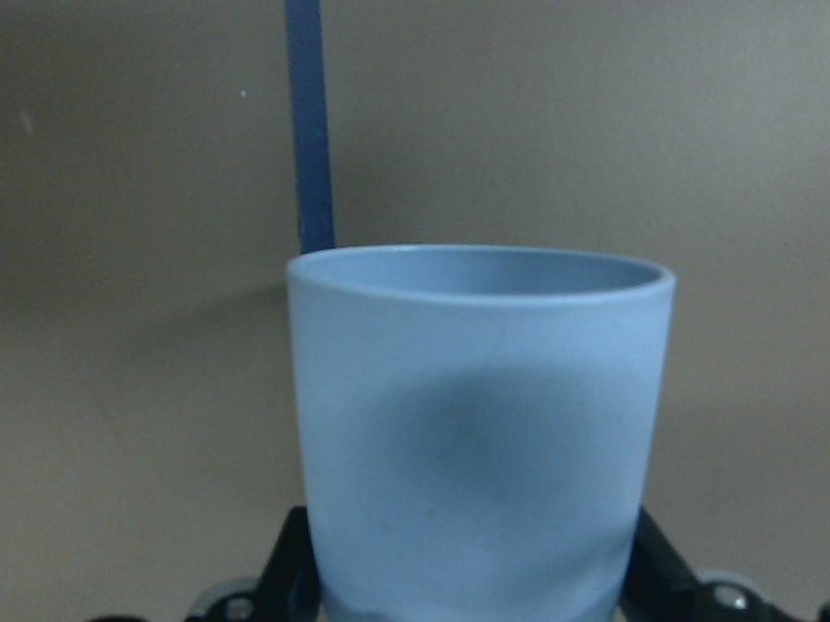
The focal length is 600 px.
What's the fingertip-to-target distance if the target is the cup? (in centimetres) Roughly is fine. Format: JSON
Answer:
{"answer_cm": 7}
